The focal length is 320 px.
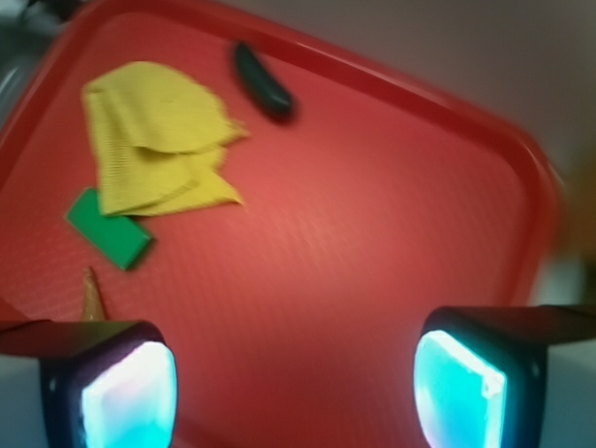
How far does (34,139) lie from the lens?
239 mm

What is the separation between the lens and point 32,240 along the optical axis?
0.223 meters

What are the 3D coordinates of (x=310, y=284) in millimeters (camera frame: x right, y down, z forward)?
(9, 42, 221)

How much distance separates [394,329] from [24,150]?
12.59 inches

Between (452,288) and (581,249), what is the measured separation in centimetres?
9.7

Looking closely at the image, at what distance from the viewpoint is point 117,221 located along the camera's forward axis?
21.7 cm

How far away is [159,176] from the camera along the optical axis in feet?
0.739

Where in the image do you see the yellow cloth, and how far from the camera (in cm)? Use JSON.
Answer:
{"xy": [155, 138], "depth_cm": 22.7}

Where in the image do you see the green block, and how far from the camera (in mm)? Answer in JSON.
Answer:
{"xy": [109, 228], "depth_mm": 216}

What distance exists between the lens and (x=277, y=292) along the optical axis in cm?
21.9

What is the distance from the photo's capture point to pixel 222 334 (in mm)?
213

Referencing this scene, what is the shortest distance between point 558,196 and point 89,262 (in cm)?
34.1

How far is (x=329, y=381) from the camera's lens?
210 mm

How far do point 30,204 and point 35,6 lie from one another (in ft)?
0.653

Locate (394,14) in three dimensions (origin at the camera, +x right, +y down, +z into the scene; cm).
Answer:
(7.3, -15.6, 23.2)

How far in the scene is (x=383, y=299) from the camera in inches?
8.66
